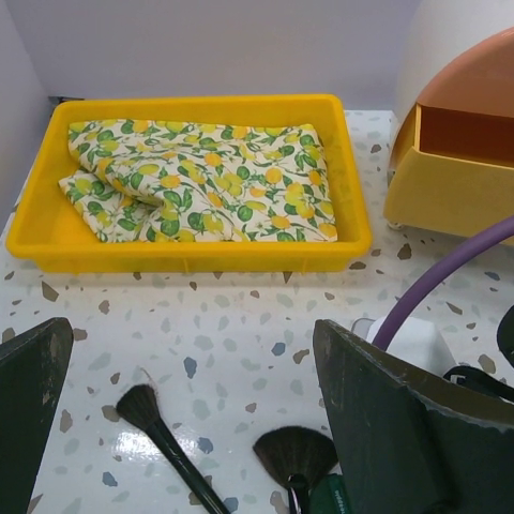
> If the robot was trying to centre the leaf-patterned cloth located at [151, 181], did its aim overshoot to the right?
yes
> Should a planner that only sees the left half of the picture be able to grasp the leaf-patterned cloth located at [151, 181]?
yes
